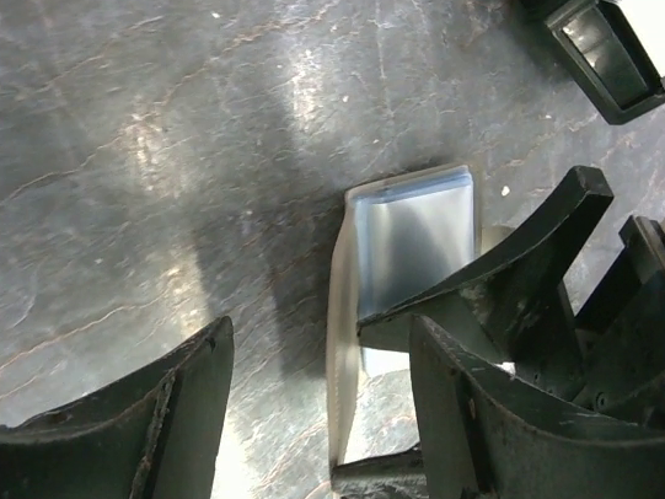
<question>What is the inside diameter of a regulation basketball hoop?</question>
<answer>A regulation basketball hoop has an inside diameter of 18 inches.</answer>
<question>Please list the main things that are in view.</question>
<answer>Black gripper parts, pale glossy item, black box-like object</answer>
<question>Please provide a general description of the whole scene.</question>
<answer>A pale, glossy item with a beige edge and a bluish-white face rests on a dark grey, veined surface. Black gripper parts extend into the view from the bottom and right, close to the pale item. A black, box-like object is partly visible in the upper right corner.</answer>
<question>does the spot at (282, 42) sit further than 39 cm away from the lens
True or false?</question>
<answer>false</answer>
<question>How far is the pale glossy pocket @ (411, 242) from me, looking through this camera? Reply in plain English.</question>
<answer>The pale glossy pocket @ (411, 242) is at a depth of 24.4 cm.</answer>
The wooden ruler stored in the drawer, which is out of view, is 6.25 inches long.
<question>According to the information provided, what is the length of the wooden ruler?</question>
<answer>6.25 inches</answer>
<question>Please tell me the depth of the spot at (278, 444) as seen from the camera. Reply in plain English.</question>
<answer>From where the picture was taken, the spot at (278, 444) is about 23.3 cm away.</answer>
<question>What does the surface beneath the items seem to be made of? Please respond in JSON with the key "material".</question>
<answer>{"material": "polished stone or a stone-like finish"}</answer>
